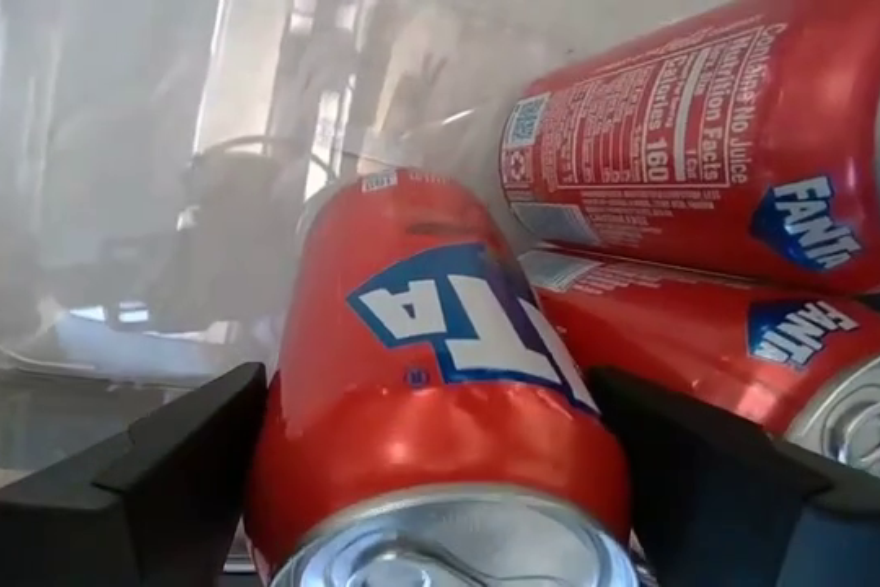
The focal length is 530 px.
Figure out the distance from the fingertips to the red soda can at (439, 473). In inches, please. Format: JSON
Answer: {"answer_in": 1.6}
